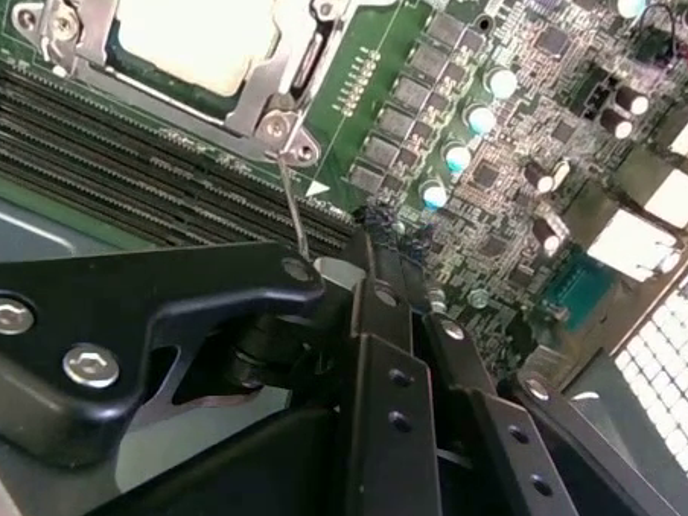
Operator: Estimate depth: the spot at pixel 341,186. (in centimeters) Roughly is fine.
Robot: 21 centimeters
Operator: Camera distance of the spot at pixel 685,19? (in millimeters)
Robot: 184 millimeters
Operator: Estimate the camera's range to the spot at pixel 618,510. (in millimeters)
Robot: 93 millimeters
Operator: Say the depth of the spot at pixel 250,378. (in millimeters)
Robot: 107 millimeters
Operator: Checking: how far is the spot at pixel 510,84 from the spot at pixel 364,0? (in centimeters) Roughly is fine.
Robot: 5 centimeters
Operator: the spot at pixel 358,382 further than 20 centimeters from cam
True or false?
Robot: false
